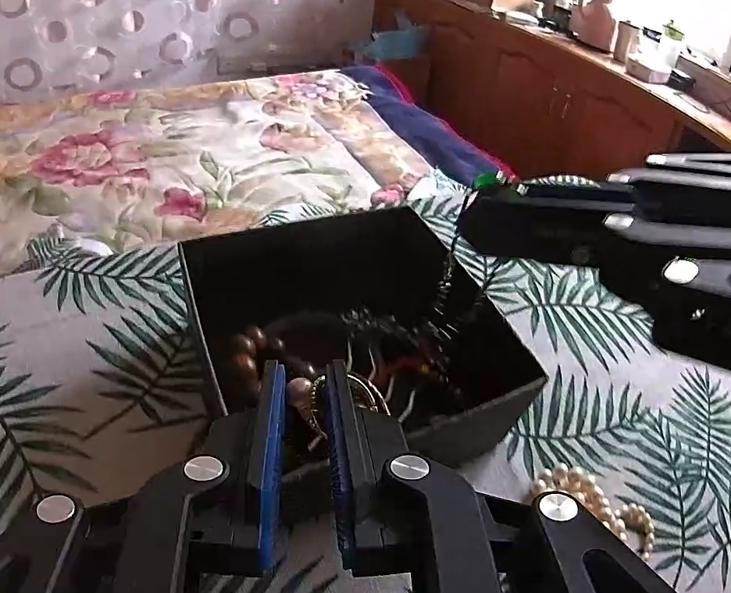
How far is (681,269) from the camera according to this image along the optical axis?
0.294 ft

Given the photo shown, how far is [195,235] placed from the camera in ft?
2.364

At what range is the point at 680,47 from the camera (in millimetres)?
1222

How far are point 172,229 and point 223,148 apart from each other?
314 millimetres

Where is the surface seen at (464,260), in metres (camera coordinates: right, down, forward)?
(0.068, -0.024, 0.327)

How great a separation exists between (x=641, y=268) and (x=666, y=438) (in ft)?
0.665

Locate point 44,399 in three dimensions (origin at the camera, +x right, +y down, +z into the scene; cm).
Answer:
(-15.6, 5.5, 19.6)

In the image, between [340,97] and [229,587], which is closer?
[229,587]

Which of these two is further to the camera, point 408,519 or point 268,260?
point 268,260

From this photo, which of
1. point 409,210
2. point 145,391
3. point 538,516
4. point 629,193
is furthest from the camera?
point 409,210

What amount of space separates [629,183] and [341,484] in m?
0.130

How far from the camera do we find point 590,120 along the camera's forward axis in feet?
4.196

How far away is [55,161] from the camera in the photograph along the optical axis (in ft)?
2.737

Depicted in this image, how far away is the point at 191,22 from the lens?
63.86 inches

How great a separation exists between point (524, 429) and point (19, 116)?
130.2 centimetres

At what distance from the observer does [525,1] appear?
58.36 inches

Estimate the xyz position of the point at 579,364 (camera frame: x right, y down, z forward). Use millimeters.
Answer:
(132, 43, 273)

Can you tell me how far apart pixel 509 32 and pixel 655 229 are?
5.354 ft

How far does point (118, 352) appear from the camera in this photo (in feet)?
0.744

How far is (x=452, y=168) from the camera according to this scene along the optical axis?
40.15 inches

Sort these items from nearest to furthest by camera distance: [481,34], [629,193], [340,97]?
[629,193]
[340,97]
[481,34]

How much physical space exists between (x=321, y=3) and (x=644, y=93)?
1405 mm
